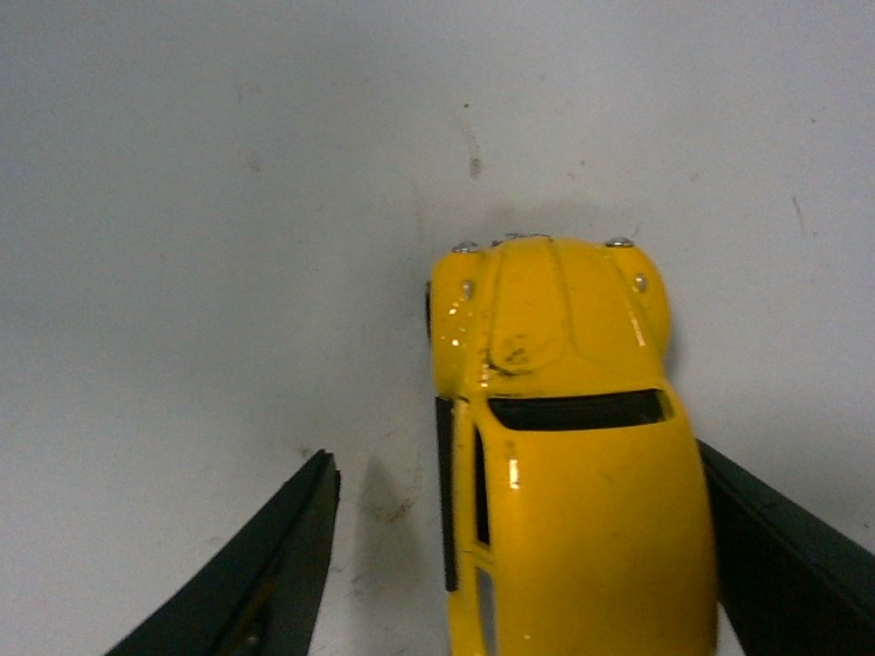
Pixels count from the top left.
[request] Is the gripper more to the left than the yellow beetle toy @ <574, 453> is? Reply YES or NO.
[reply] YES
